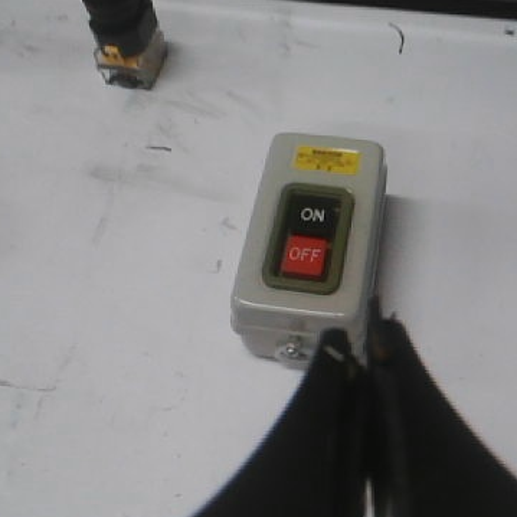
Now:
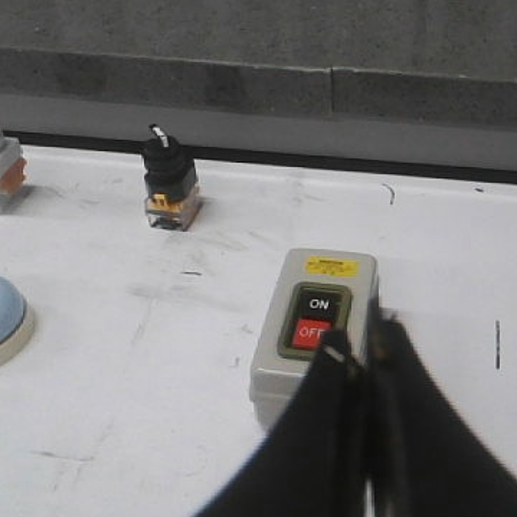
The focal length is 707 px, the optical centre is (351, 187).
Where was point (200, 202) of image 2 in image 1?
[165, 50]
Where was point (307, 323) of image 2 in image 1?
[298, 241]
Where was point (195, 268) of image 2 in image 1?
[163, 141]
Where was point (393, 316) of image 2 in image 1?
[403, 204]
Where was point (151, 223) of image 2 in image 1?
[107, 80]
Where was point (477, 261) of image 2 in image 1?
[504, 129]
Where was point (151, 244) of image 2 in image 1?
[109, 107]
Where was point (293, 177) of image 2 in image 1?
[279, 13]
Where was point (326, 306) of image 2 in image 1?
[321, 216]
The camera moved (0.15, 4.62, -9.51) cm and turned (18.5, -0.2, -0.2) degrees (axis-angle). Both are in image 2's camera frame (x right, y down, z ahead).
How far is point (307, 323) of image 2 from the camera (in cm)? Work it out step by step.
Same point in image 1: (298, 241)
Lens distortion: small
Corrected for the turn = (298, 241) rotated by (-18.5, 0.2, 0.2) degrees = (296, 485)
Disparity in y = 485 - 323 = 162 px
Pixels from centre = 485 - 187 = 298 px
Depth = (focal length * move down - pixels from centre * move ahead) / disparity = (707 * 4.62 - 298 * (-9.51)) / 162 = (3266.34 - (-2833.98)) / 162 = 6100.32 / 162 = 37.7 cm
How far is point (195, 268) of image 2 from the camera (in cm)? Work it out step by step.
Same point in image 1: (163, 141)
Lens distortion: small
Corrected for the turn = (163, 141) rotated by (-18.5, 0.2, 0.2) degrees = (159, 373)
Disparity in y = 373 - 268 = 105 px
Pixels from centre = 373 - 187 = 186 px
Depth = (focal length * move down - pixels from centre * move ahead) / disparity = (707 * 4.62 - 186 * (-9.51)) / 105 = (3266.34 - (-1768.86)) / 105 = 5035.2 / 105 = 48.0 cm
